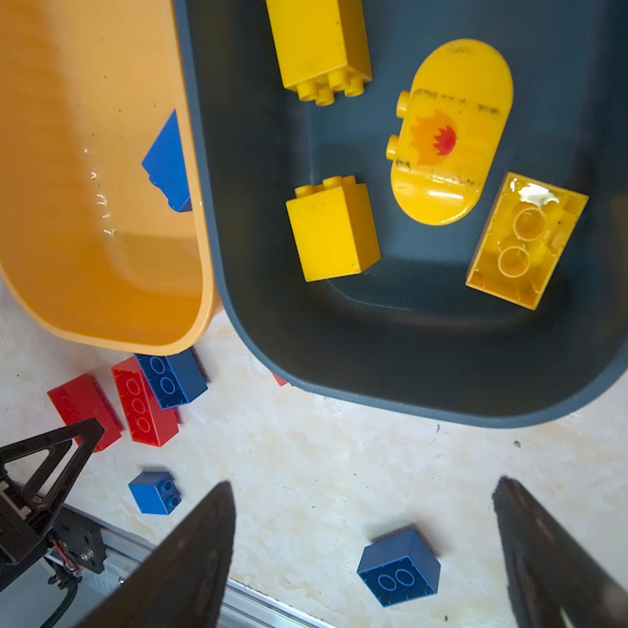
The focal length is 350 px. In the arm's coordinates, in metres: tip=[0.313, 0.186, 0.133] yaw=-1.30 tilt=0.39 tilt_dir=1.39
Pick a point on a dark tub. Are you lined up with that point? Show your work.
Dark tub: at (456, 369)
Where the gripper would land: (412, 380)
Error right in the image ≈ 0.017 m
Error up in the image ≈ 0.001 m
Image right, in the arm's axes = (cos(yaw), sin(yaw)) = (cos(-1.30), sin(-1.30)) = (0.267, -0.964)
Image up, in the arm's axes = (-sin(yaw), cos(yaw)) = (0.964, 0.267)
Move = error right · image right + error up · image up = 0.017 · (0.267, -0.964) + 0.001 · (0.964, 0.267) = (0.006, -0.016) m
Goal = tip + move = (0.313, 0.186) + (0.006, -0.016) = (0.319, 0.170) m
Distance to move = √(0.006² + (-0.016)²) = 0.017 m
Lined up (within 0.02 m)? 0.017 < 0.02, so yes
